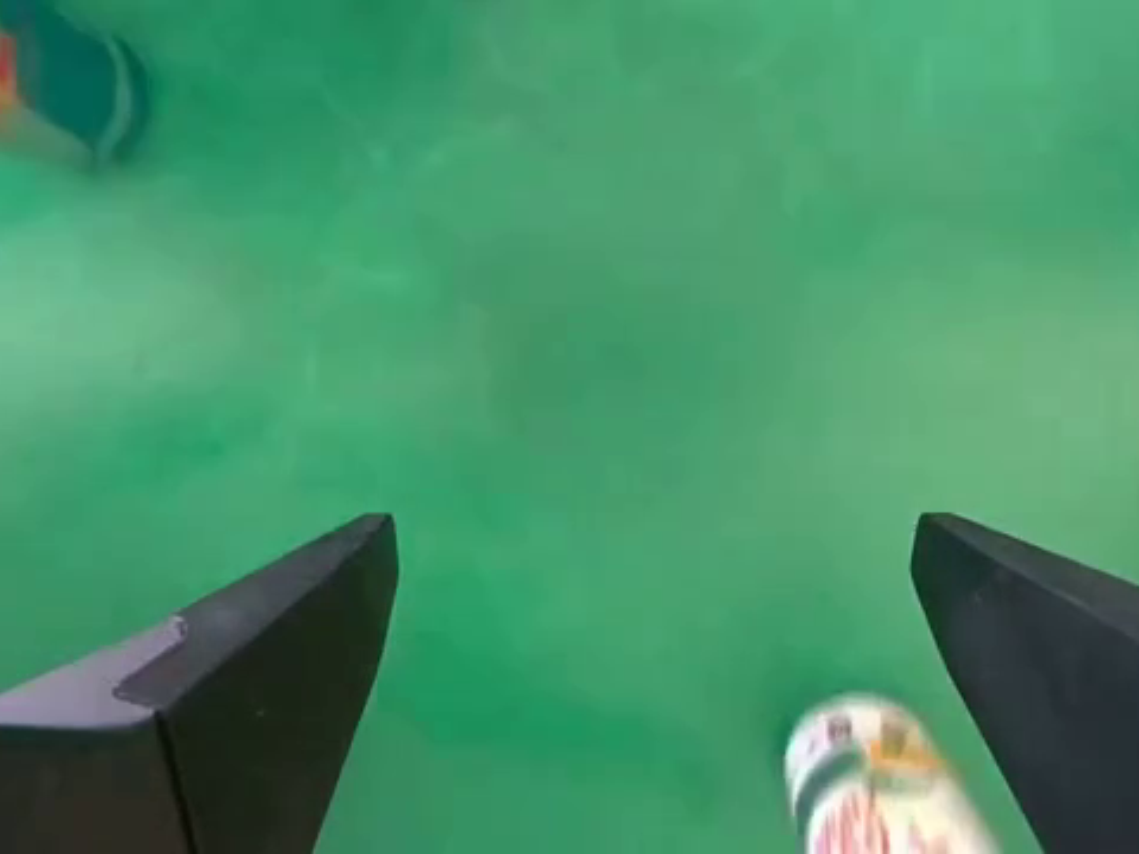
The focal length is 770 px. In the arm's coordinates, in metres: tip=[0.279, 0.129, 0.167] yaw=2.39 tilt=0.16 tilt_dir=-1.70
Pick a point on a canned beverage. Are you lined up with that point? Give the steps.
Canned beverage: at (876, 795)
Where the gripper would land: (679, 371)
Gap right in the image ≈ 0.066 m
Gap up in the image ≈ -0.128 m
Image right, in the arm's axes = (cos(yaw), sin(yaw)) = (cos(2.39), sin(2.39)) = (-0.731, 0.683)
Image up, in the arm's axes = (-sin(yaw), cos(yaw)) = (-0.683, -0.731)
Move = gap right × image right + gap up × image up = 0.066 × (-0.731, 0.683) + (-0.128) × (-0.683, -0.731) = (0.039, 0.139) m
Goal = tip + move = (0.279, 0.129) + (0.039, 0.139) = (0.318, 0.268) m
Length of the move = √(0.039² + 0.139²) = 0.144 m
Lined up (within 0.02 m)? 0.144 ≥ 0.02, so no
